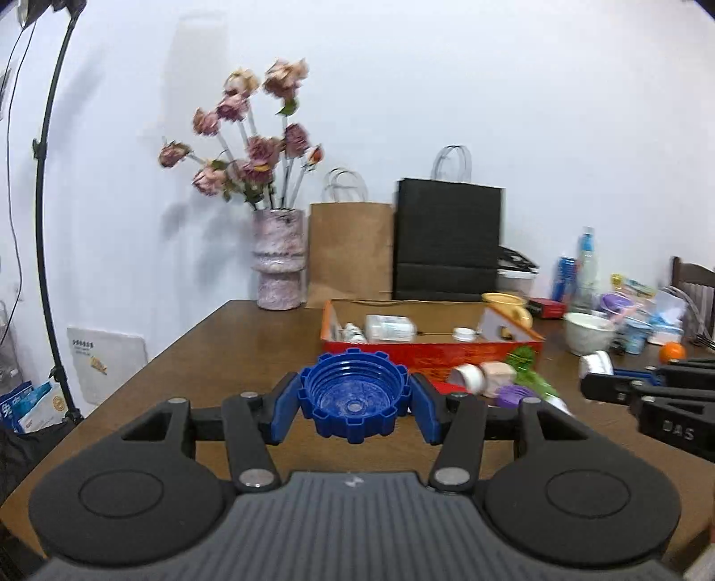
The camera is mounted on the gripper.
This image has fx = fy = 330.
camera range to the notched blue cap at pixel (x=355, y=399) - 5.8 inches
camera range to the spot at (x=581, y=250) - 32.6 inches
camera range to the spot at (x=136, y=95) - 29.2 inches
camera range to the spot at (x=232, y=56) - 28.6 inches
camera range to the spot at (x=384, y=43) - 28.3 inches
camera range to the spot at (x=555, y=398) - 14.3 inches
